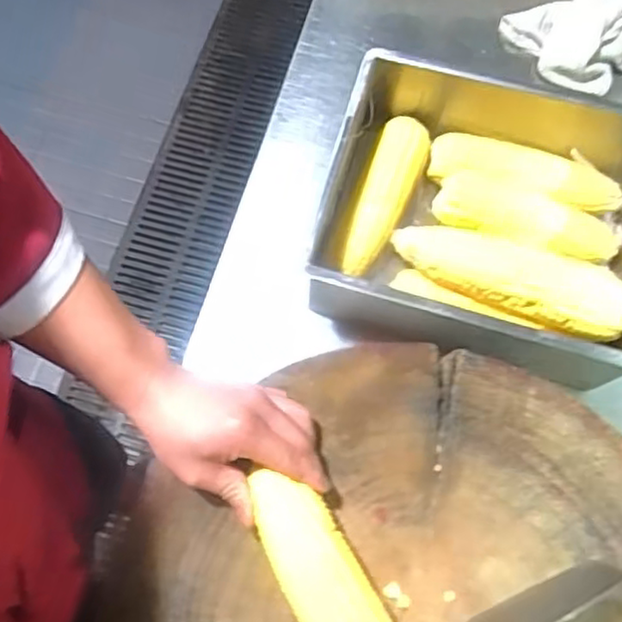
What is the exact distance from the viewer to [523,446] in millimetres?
546

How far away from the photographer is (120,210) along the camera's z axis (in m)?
1.589

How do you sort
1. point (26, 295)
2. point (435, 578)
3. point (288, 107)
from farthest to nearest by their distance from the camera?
1. point (288, 107)
2. point (435, 578)
3. point (26, 295)

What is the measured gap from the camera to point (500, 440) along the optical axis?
54.7 centimetres

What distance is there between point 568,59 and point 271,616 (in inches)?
25.28

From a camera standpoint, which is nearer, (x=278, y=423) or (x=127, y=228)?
(x=278, y=423)

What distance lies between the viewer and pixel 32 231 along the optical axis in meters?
0.419

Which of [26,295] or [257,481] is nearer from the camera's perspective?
[26,295]

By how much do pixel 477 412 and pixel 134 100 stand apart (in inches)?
56.22

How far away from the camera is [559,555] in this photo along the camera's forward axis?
528mm

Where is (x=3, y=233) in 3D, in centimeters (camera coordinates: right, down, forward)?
(-19.7, -5.0, 41.5)

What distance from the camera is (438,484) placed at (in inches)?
21.23

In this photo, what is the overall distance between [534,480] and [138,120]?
142.3 centimetres

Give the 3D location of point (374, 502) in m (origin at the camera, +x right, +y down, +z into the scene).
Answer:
(0.048, 0.149, 0.535)

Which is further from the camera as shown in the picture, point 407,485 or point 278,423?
point 407,485

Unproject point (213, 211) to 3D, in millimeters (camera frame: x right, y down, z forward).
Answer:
(-234, -239, 1577)

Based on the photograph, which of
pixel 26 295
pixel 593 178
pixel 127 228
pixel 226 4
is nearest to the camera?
pixel 26 295

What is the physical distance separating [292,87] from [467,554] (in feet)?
1.698

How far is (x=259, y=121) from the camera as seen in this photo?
1.642 meters

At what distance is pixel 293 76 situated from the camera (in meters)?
0.763

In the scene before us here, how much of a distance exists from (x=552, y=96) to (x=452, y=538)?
1.311ft

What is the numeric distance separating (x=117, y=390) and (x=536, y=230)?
41.2cm

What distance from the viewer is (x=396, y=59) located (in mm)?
619
